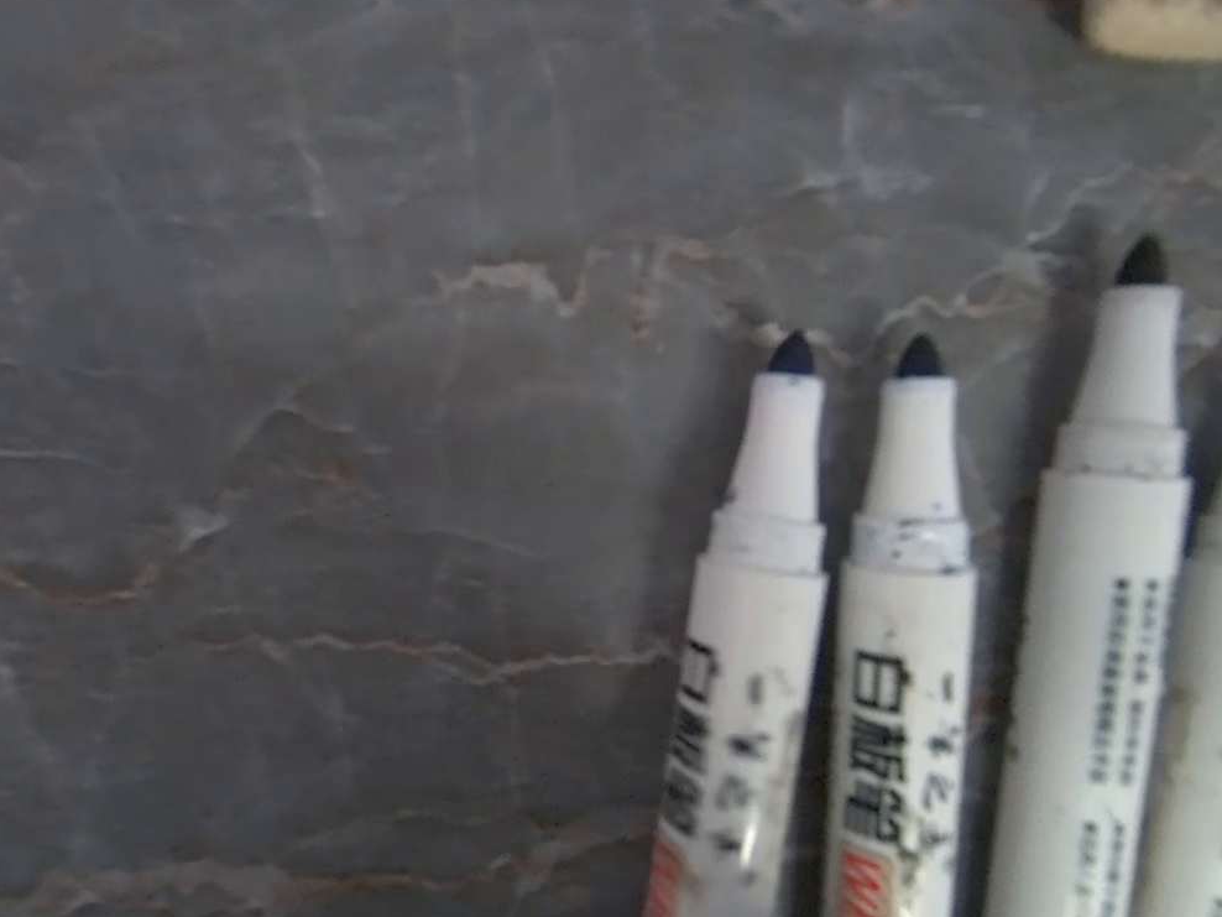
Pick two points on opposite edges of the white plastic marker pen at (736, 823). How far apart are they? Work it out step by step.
Real size ≈ 1.4 cm
Edge pixels: (660, 811), (785, 831)
Size in the image = √((785 - 660)² + (831 - 811)²) = 127 px
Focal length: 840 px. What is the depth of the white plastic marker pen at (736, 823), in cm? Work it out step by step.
Depth = focal length · real size / size in the image = 840 · 1.4 / 127 = 9.3 cm
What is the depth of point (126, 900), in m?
0.10
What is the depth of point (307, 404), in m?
0.09
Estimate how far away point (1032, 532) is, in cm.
10.2
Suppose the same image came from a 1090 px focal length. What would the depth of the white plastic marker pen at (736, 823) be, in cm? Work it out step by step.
Depth = focal length · real size / size in the image = 1090 · 1.4 / 127 = 12.0 cm
